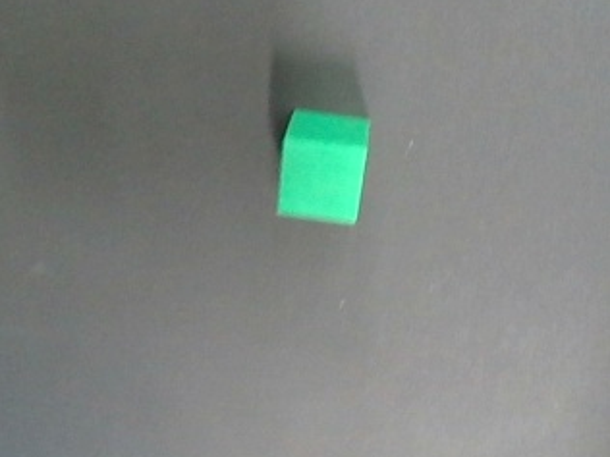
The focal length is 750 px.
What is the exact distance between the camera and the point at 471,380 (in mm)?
404

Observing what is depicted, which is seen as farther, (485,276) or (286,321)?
(286,321)

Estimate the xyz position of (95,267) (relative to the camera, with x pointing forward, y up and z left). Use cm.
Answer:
(39.5, -2.1, 10.9)

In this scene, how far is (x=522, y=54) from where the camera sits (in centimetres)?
31.9

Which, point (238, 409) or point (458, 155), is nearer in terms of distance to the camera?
point (458, 155)

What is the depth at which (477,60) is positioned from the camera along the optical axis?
32.2 centimetres

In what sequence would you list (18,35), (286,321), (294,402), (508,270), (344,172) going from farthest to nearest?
(294,402)
(286,321)
(508,270)
(18,35)
(344,172)

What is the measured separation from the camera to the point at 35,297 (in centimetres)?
40.9

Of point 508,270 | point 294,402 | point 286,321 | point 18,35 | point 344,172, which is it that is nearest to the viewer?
point 344,172

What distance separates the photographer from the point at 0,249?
1.302 feet

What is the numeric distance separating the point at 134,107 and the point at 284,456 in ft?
0.745

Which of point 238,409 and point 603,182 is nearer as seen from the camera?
point 603,182

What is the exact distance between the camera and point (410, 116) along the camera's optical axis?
337 millimetres

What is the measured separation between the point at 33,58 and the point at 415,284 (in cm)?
20.8

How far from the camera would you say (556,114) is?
0.328 m

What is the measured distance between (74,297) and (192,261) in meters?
0.072

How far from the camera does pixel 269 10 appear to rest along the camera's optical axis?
1.057 ft

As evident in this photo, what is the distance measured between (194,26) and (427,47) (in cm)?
10.0

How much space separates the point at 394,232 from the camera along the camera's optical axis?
14.40 inches

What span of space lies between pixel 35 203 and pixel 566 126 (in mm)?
257

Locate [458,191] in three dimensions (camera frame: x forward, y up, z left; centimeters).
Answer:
(35.2, 1.7, -7.2)

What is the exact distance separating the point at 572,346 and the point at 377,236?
0.122 meters

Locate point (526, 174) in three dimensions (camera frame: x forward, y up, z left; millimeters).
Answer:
(343, 24, -102)
